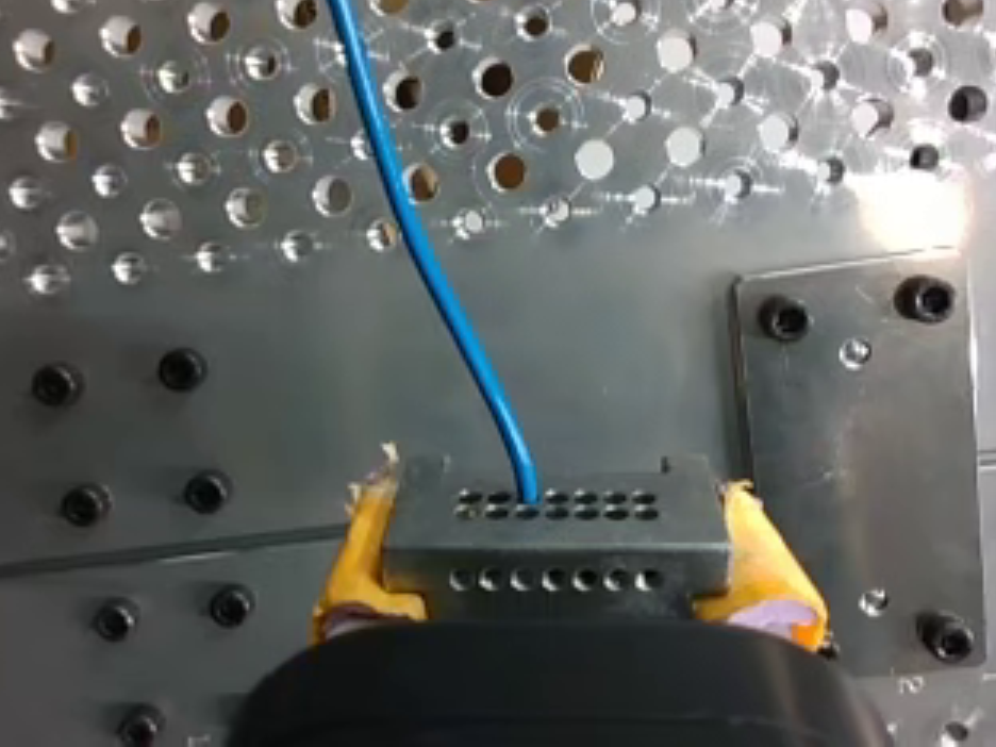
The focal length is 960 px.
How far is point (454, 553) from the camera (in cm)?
11.0
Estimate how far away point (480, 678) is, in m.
0.077
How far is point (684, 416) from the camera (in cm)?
22.5
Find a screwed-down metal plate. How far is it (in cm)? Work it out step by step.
Position in the image: (853, 371)
Edge pixels: (849, 268), (869, 676)
Size in pixels = sqrt((869 - 849)^2 + (676 - 268)^2) = 408 px
Real size: about 9.8 cm
Distance = focal length * real size / size in pixels = 960 * 9.8 / 408 = 23.1 cm
